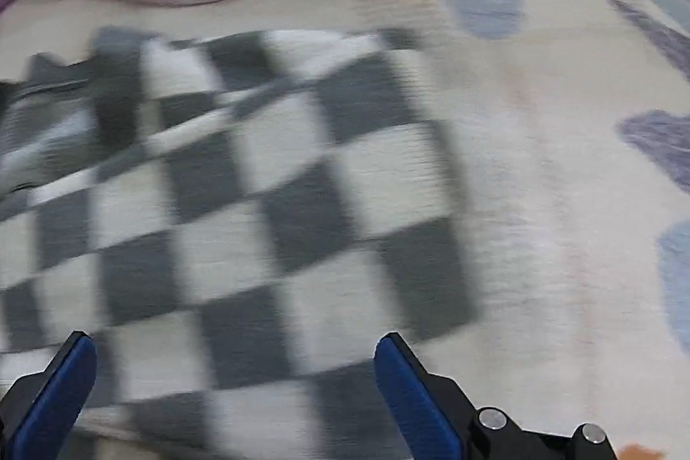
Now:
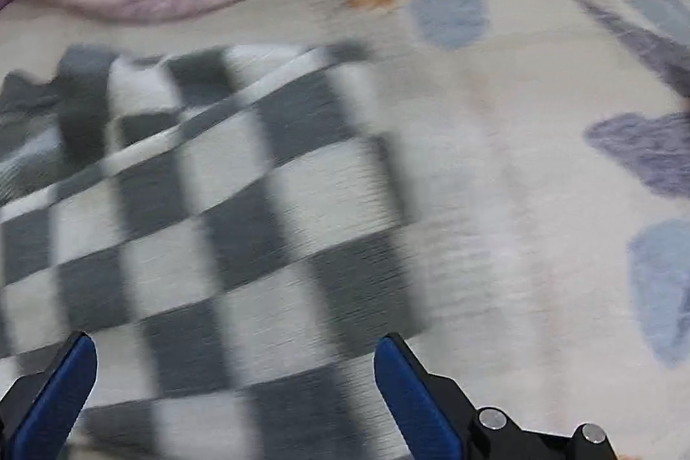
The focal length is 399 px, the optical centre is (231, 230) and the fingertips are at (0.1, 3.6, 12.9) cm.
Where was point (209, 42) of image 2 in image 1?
[245, 26]
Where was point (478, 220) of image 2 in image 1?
[518, 211]
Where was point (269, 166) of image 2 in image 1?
[327, 148]
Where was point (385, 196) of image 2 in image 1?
[446, 182]
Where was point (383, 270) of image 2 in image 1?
[444, 254]
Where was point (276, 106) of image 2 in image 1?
[332, 87]
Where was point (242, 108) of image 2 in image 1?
[297, 88]
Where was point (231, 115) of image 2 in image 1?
[285, 96]
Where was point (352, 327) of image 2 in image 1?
[413, 314]
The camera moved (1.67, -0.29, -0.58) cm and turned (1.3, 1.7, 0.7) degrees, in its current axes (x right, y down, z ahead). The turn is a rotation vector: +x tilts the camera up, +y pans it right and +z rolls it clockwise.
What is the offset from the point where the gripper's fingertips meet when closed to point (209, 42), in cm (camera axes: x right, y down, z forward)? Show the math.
In image 1: (245, 26)
Lens distortion: too large to triangulate
Depth by eye ≈ 27.5 cm
Right of the camera ≈ -1.7 cm
Down from the camera ≈ -14.0 cm
Offset = (right, down, depth) − fingertips = (-1.7, -14.0, 27.5) − (0.1, 3.6, 12.9) = (-1.8, -17.6, 14.6) cm
If I closed now, would that point be between the fingertips? no
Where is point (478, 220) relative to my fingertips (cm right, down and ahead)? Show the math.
In image 1: (518, 211)
Lens distortion: too large to triangulate
Depth by eye ≈ 18.5 cm
Right of the camera ≈ 13.3 cm
Down from the camera ≈ -0.5 cm
Offset = (right, down, depth) − fingertips = (13.3, -0.5, 18.5) − (0.1, 3.6, 12.9) = (13.2, -4.1, 5.6) cm
If I closed now, would that point be between the fingertips? no
